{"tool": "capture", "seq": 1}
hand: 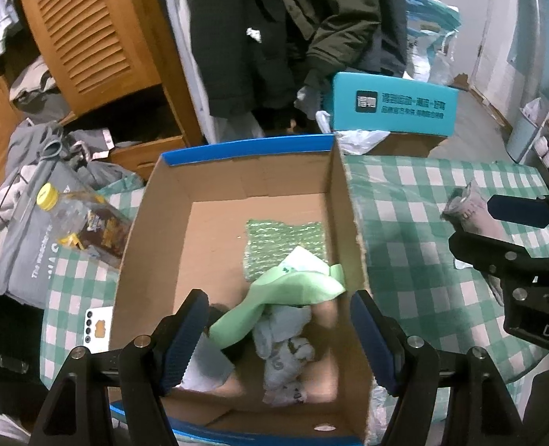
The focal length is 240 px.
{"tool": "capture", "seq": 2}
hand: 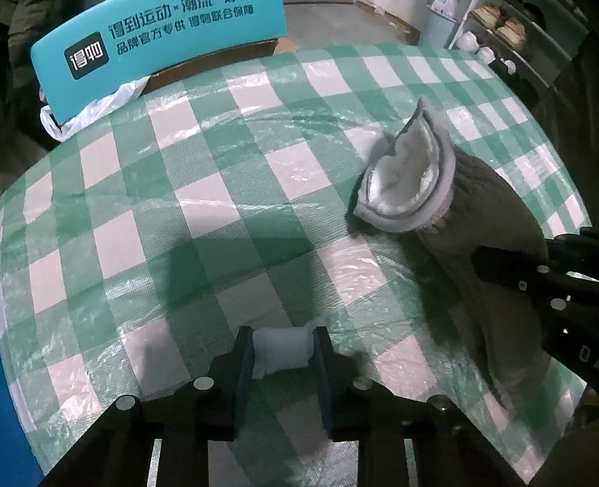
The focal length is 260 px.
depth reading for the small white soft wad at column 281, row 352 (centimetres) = 11.4
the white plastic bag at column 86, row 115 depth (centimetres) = 22.1
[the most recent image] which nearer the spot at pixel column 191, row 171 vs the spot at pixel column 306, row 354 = spot at pixel column 306, row 354
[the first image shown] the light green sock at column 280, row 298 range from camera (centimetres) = 22.9
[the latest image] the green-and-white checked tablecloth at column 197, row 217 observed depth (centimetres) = 14.0
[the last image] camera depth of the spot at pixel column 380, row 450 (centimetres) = 4.7
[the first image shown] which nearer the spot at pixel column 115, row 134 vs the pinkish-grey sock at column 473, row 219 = pinkish-grey sock at column 473, row 219
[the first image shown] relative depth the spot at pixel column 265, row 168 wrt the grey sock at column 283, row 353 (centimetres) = 9.5
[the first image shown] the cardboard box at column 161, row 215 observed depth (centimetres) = 28.5
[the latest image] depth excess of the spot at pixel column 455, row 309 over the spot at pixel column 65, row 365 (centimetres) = 5.1
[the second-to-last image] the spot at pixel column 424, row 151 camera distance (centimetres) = 57.5
